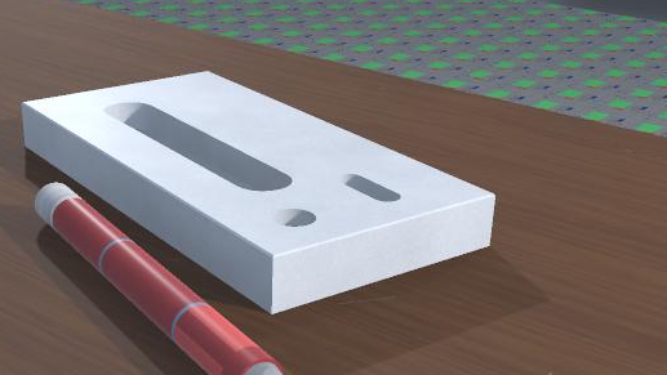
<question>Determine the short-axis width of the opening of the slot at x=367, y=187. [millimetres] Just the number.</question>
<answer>8</answer>
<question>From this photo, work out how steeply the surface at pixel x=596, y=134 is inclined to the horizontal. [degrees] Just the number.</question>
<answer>0</answer>
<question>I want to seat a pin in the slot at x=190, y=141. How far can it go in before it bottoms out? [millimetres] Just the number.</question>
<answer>10</answer>
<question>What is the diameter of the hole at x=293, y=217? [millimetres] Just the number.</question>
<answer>12</answer>
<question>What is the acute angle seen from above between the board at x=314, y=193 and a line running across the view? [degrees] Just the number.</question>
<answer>52</answer>
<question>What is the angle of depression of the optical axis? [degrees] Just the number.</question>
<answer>21</answer>
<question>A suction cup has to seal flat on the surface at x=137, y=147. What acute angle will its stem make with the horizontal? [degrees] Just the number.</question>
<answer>90</answer>
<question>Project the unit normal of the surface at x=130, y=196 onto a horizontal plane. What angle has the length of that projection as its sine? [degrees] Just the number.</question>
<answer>90</answer>
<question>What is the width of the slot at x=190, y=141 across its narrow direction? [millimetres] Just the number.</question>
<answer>17</answer>
